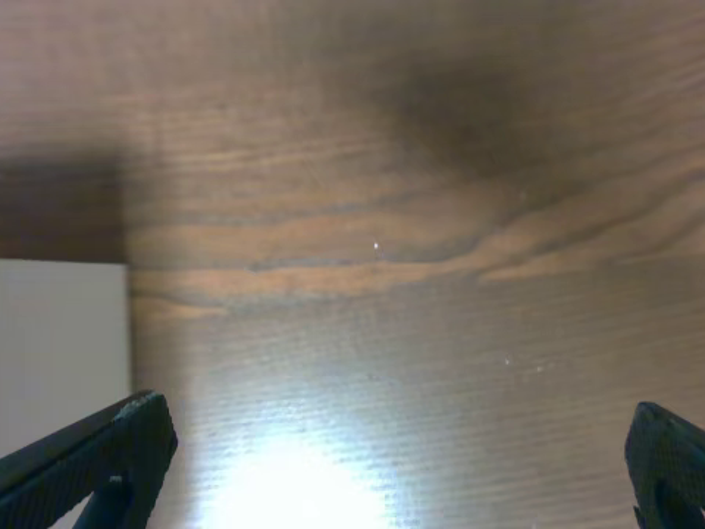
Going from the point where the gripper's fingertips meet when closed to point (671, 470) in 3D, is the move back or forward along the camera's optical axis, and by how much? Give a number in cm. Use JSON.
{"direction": "back", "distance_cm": 1.9}

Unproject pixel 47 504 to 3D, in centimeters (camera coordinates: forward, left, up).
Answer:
(6.9, 4.1, -3.3)

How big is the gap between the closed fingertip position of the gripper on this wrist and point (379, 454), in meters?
0.177

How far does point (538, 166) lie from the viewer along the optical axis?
25.4 centimetres

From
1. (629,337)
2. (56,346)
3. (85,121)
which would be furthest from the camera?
(85,121)

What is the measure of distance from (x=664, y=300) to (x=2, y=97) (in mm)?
385

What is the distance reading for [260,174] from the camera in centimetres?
26.8

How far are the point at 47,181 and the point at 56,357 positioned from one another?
11.8cm

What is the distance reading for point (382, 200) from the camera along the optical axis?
0.859 ft

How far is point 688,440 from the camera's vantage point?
0.072 meters

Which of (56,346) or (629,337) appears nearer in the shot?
(56,346)

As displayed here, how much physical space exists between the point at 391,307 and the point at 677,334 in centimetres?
15.7

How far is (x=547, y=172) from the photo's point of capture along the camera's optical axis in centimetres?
25.4

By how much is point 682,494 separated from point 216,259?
0.237 m

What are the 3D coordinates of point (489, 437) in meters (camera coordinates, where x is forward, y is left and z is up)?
(0.252, -0.075, -0.093)

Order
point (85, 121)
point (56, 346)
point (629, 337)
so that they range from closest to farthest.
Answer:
1. point (56, 346)
2. point (629, 337)
3. point (85, 121)

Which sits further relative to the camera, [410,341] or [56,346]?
[410,341]

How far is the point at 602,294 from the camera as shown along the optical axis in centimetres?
24.9

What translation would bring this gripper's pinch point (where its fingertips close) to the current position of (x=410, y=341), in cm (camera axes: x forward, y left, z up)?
(16.3, -2.4, -0.7)

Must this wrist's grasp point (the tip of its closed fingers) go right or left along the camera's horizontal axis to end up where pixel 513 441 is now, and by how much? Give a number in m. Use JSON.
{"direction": "right", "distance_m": 0.079}

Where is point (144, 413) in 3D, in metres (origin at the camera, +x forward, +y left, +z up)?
(0.092, 0.039, -0.028)

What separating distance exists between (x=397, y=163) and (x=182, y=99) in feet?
0.411

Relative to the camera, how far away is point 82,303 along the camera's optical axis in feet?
0.762

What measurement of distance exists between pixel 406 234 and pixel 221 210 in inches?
4.05

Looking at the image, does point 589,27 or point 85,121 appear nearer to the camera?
point 589,27

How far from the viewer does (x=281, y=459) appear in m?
0.262

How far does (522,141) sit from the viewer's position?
0.839ft
